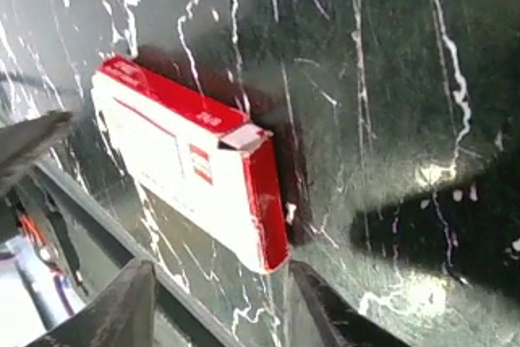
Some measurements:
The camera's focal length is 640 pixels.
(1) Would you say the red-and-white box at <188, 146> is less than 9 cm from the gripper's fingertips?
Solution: yep
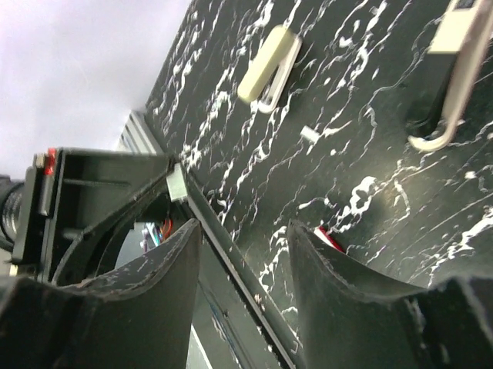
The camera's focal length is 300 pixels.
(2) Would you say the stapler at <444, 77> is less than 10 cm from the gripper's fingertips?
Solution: nope
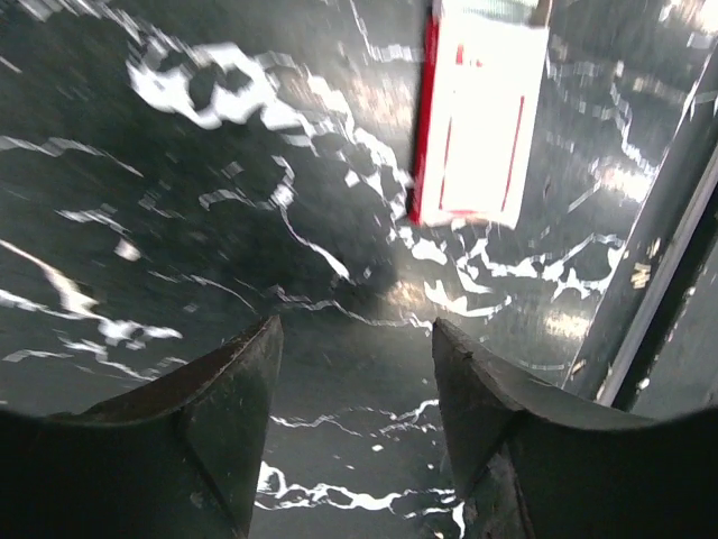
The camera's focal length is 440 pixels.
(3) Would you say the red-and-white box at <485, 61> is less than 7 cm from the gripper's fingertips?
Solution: nope
